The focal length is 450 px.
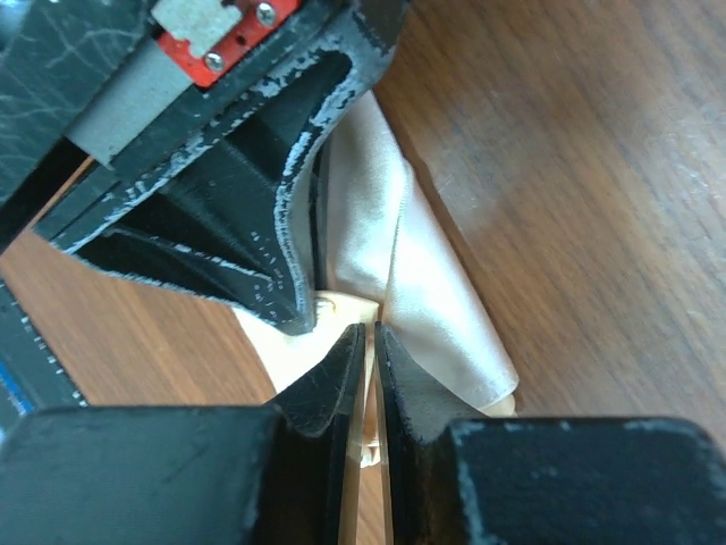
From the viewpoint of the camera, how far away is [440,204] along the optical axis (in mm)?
146

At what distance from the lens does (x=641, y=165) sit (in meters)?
0.120

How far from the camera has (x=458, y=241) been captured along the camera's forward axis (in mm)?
147

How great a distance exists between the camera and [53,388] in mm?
287

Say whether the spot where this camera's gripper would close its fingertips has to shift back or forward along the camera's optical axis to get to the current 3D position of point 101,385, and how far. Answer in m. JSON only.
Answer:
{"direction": "forward", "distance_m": 0.117}

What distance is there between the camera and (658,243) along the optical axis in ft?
0.406

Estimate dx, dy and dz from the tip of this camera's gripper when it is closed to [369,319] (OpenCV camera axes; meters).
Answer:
(0.000, -0.004, 0.004)

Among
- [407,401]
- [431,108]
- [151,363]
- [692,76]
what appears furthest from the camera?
[151,363]

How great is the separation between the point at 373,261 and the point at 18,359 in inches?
10.95

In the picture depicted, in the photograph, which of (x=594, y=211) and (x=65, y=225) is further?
(x=594, y=211)

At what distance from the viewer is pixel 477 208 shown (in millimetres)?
142

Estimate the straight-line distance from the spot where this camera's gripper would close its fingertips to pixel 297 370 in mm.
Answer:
44

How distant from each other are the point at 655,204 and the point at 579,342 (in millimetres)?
47

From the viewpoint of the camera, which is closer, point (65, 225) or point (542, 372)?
point (65, 225)

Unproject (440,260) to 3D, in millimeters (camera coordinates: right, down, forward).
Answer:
(22, -6, 145)

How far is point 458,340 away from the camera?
147mm

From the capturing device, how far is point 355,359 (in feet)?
0.382

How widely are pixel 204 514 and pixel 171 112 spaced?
54 millimetres

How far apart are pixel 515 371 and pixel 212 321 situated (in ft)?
0.447

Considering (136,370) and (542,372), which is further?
(136,370)

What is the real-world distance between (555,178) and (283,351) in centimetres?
11.7

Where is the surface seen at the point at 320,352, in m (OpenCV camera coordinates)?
(-0.020, 0.028, 0.169)

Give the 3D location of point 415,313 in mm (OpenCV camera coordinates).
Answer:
(15, 11, 150)

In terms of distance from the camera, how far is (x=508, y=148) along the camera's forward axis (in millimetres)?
132

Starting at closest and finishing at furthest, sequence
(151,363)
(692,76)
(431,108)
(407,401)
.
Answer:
(407,401) < (692,76) < (431,108) < (151,363)

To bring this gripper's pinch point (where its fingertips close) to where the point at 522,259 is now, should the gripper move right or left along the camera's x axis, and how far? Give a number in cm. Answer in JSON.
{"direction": "right", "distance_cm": 4.9}

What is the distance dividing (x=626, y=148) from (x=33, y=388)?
0.361m
